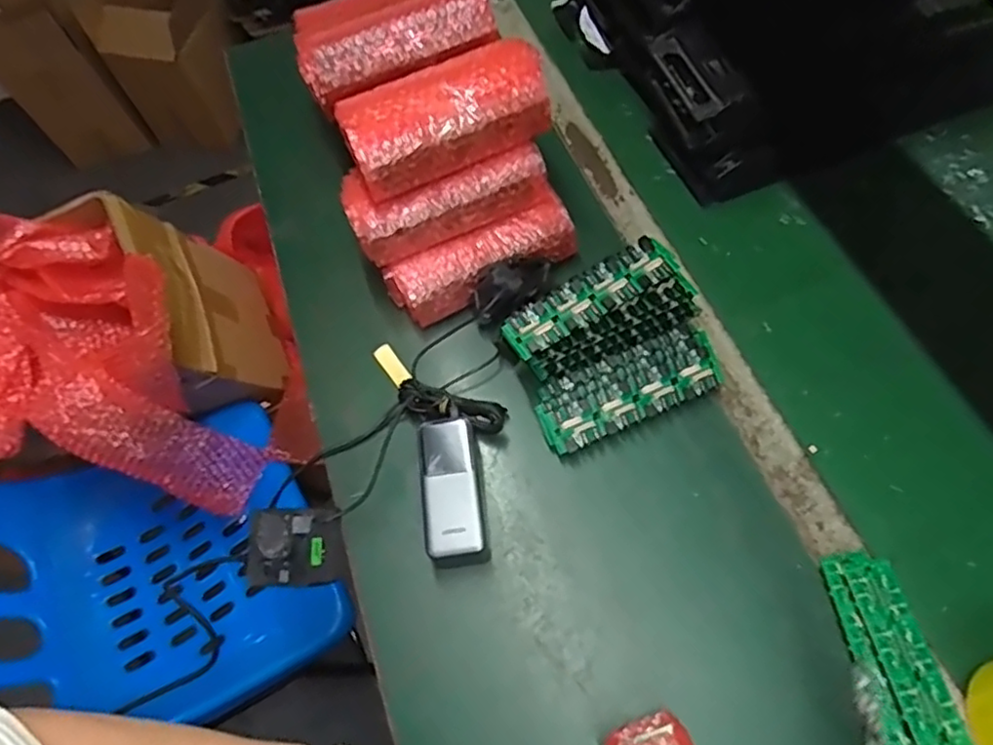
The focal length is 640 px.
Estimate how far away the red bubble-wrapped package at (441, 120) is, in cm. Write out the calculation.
Endpoints: (352, 155), (545, 77)
Actual size: about 21.0 cm
Size in the image = sqrt((545 - 352)^2 + (155 - 77)^2) = 208 px
Depth = focal length * actual size / size in the image = 640 * 21.0 / 208 = 64.6 cm
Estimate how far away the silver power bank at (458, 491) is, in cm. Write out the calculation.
Endpoints: (443, 419), (459, 565)
Actual size: about 13.8 cm
Size in the image = sqrt((459 - 443)^2 + (565 - 419)^2) = 147 px
Depth = focal length * actual size / size in the image = 640 * 13.8 / 147 = 60.1 cm
